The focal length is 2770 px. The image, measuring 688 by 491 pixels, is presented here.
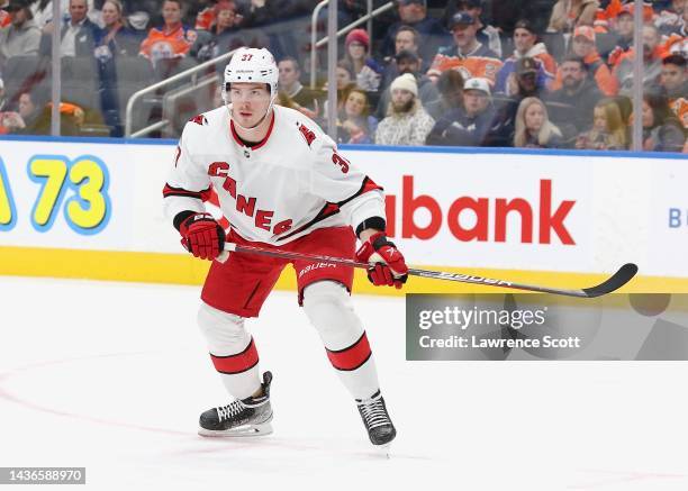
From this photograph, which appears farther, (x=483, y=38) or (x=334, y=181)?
(x=483, y=38)

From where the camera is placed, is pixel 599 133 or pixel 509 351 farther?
pixel 599 133

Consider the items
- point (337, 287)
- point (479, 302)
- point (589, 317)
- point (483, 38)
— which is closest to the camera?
point (337, 287)

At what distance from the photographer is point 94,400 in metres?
9.13

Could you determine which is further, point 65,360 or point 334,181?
point 65,360

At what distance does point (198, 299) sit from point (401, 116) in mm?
1381

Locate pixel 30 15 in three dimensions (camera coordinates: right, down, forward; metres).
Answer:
(-1.71, -1.26, 15.16)

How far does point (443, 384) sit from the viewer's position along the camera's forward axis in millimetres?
9762

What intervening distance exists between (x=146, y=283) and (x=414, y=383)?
191 inches

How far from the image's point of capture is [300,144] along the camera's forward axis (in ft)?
25.4

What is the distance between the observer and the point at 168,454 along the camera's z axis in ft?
25.0

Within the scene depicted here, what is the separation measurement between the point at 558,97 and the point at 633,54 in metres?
0.44

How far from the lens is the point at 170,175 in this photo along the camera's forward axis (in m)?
8.05

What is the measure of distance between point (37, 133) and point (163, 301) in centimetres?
212

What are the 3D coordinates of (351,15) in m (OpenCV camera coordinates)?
(0.04, -1.15, 13.87)

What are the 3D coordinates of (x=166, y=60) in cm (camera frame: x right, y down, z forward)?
(-94, -98, 1471)

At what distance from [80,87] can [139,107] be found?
0.39 metres

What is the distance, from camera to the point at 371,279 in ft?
24.6

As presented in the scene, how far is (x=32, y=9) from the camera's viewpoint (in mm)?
15164

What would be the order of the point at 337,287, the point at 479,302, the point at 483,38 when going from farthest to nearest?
1. the point at 483,38
2. the point at 479,302
3. the point at 337,287

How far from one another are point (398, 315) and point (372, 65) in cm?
168

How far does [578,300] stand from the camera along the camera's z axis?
11.6m

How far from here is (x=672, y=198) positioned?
42.1ft
